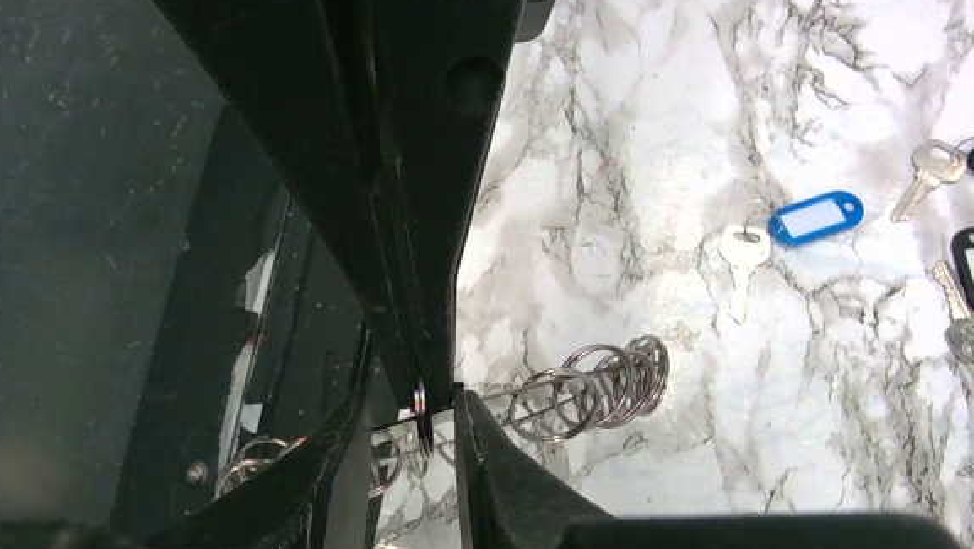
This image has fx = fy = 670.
lateral delta fingertips to the blue-tagged key at column 836, row 211
Use m. Number only. Positive means right.
Answer: +0.218
Would the gripper still be short of the bare key at column 743, row 245 after advancing 0.4 m in the direction it points? True or false?
Answer: False
Tell me which way, left or right, the TCP should go for the bare key at column 743, row 245.
Answer: right
